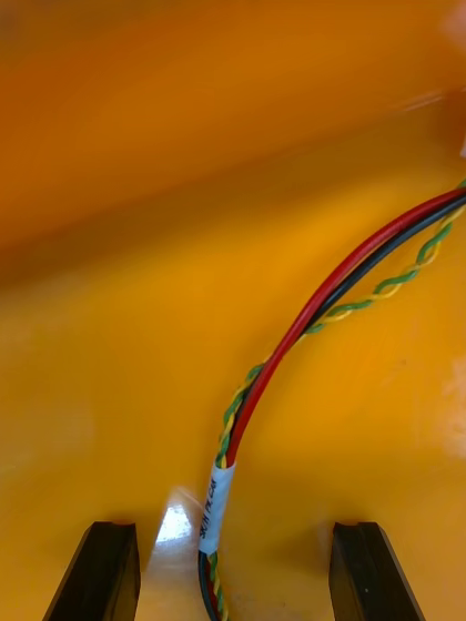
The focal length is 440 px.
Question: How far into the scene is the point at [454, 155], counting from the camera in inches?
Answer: Depth: 3.1 inches.

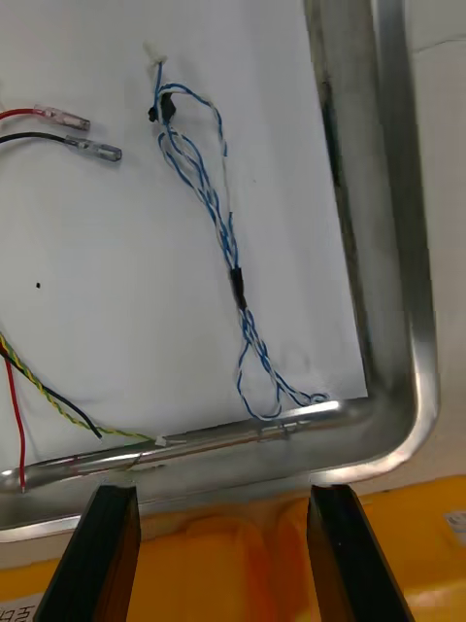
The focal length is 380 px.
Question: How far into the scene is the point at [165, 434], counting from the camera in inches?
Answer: Depth: 8.2 inches.

